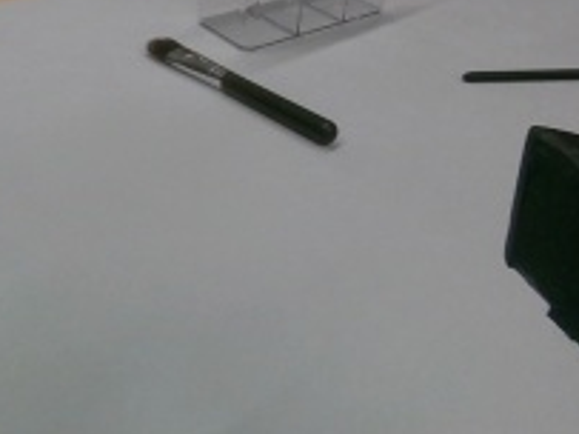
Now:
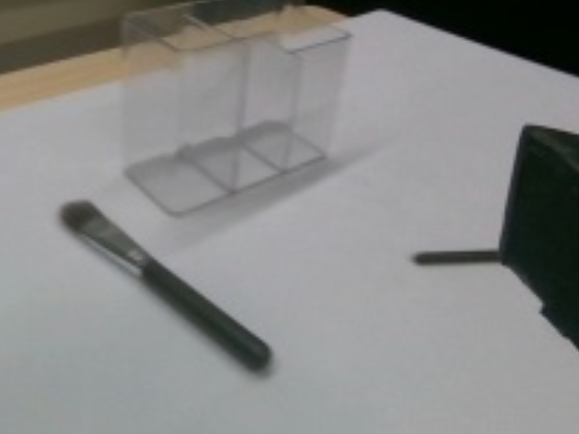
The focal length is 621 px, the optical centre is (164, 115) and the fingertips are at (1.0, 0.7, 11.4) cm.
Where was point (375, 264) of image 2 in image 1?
[428, 81]
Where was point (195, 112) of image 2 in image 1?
out of view
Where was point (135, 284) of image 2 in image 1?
[215, 93]
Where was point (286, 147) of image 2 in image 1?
[344, 4]
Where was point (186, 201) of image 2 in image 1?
[257, 40]
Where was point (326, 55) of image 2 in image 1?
out of view
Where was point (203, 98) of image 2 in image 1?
out of view
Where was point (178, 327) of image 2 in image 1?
[255, 119]
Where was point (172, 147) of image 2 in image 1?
[243, 5]
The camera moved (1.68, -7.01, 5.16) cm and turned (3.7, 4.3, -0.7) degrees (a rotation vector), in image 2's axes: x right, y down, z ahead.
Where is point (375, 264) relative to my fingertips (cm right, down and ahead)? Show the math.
In image 1: (428, 81)
Lens distortion: small
With the camera's turn undone = (428, 81) rotated by (-3.7, -4.3, 0.7) degrees = (374, 124)
Parallax in y = 124 - 264 = -140 px
Pixels from centre = 124 - 115 = 9 px
Depth = (focal length * move down - pixels from centre * move ahead) / parallax = (621 * (-7.01) - 9 * 5.16) / (-140) = (-4353.21 - 46.44) / (-140) = -4399.65 / (-140) = 31.4 cm
Right of the camera = (x - centre x) * depth / focal length = (375 - 164) * 31.4 / 621 = 10.7 cm
Down from the camera = (y - centre y) * depth / focal length = (264 - 115) * 31.4 / 621 = 7.5 cm
From the fingertips = (right, down, depth) - fingertips = (10.7, 7.5, 31.4) - (1.0, 0.7, 11.4) = (9.7, 6.8, 20.0) cm
Between the fingers? no
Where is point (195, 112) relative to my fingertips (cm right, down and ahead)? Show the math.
In image 1: out of view, so can't triangulate
Depth by eye: about 31.7 cm
Right of the camera = (x - centre x) * depth / focal length = (195 - 164) * 31.7 / 621 = 1.6 cm
Down from the camera = (y - centre y) * depth / focal length = (112 - 115) * 31.7 / 621 = -0.2 cm
From the fingertips = (right, down, depth) - fingertips = (1.6, -0.2, 31.7) - (1.0, 0.7, 11.4) = (0.6, -0.9, 20.3) cm
Between the fingers? no
